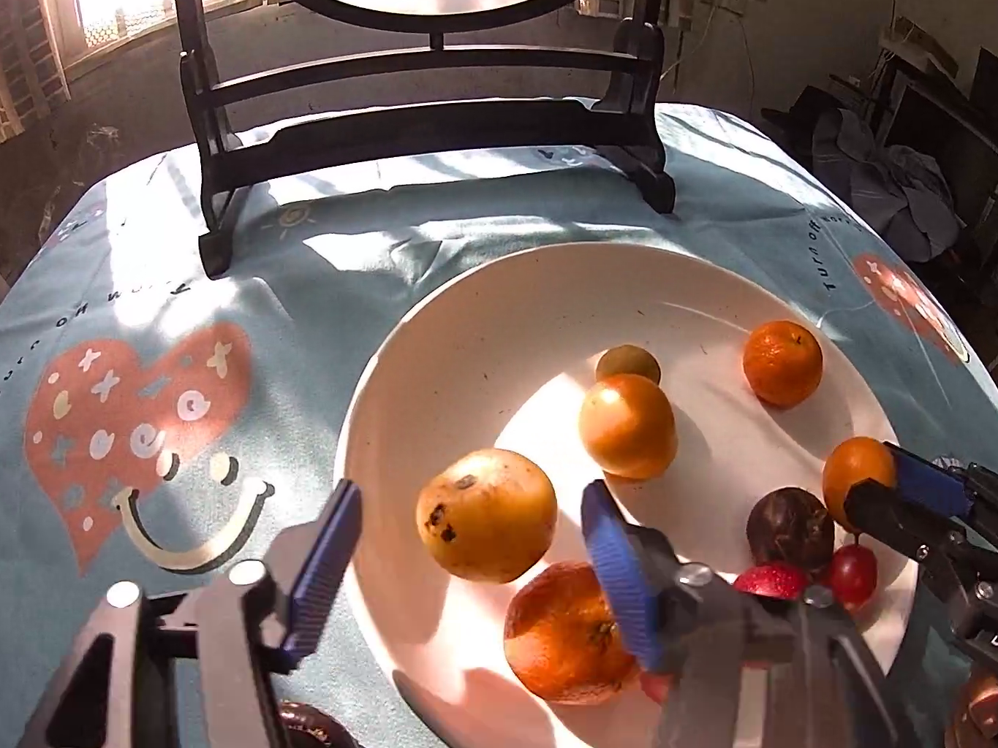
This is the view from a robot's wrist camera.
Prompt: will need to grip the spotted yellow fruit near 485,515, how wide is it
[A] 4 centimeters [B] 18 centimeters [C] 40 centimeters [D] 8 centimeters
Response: A

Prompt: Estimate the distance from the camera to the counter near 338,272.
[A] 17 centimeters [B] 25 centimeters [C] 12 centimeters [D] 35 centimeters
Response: B

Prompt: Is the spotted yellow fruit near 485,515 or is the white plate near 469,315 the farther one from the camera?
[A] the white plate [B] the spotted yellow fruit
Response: A

